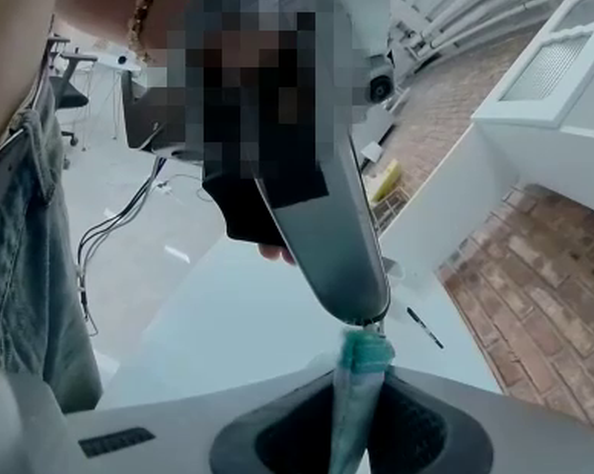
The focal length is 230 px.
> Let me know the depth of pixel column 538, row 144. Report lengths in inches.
It's 11.4in away.
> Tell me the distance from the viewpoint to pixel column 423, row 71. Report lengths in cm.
283.0cm or so.
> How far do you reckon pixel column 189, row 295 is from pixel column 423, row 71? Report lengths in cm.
It comes to 421.5cm.
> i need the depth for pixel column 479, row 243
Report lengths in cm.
Depth: 61.6cm.
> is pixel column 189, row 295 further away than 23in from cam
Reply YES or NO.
NO
